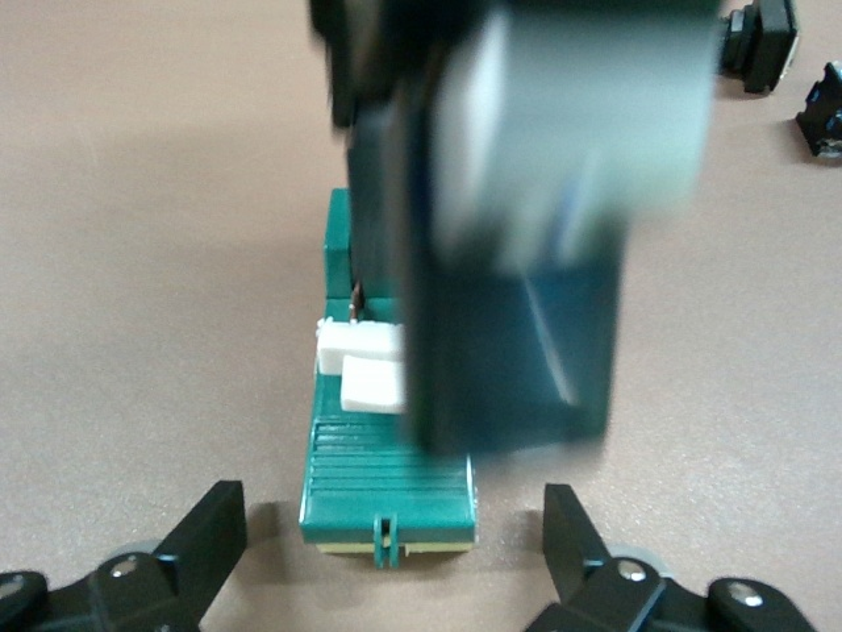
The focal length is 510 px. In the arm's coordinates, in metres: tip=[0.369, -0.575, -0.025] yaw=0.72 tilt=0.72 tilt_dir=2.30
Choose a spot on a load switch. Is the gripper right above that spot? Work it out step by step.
Load switch: at (388, 454)
Going straight down, the gripper lands at: (393, 514)
Gap right in the image ≈ 0.002 m
Gap up in the image ≈ 0.004 m
Image right, in the arm's axes = (cos(yaw), sin(yaw)) = (cos(0.72), sin(0.72)) = (0.752, 0.659)
Image up, in the arm's axes = (-sin(yaw), cos(yaw)) = (-0.659, 0.752)
Move = gap right · image right + gap up · image up = 0.002 · (0.752, 0.659) + 0.004 · (-0.659, 0.752) = (-0.001, 0.004) m
New position = tip + move = (0.369, -0.575) + (-0.001, 0.004) = (0.368, -0.571) m
Length of the move = √((-0.001)² + 0.004²) = 0.004 m
Lined up (within 0.02 m)? 0.004 < 0.02, so yes
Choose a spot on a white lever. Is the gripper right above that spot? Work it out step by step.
White lever: at (362, 368)
Going straight down, the gripper lands at: (393, 514)
Gap right in the image ≈ -0.004 m
Gap up in the image ≈ 0.021 m
Image right, in the arm's axes = (cos(yaw), sin(yaw)) = (cos(0.72), sin(0.72)) = (0.752, 0.659)
Image up, in the arm's axes = (-sin(yaw), cos(yaw)) = (-0.659, 0.752)
Move = gap right · image right + gap up · image up = -0.004 · (0.752, 0.659) + 0.021 · (-0.659, 0.752) = (-0.017, 0.013) m
New position = tip + move = (0.369, -0.575) + (-0.017, 0.013) = (0.352, -0.562) m
Length of the move = √((-0.017)² + 0.013²) = 0.021 m
Lined up (within 0.02 m)? 0.021 ≥ 0.02, so no
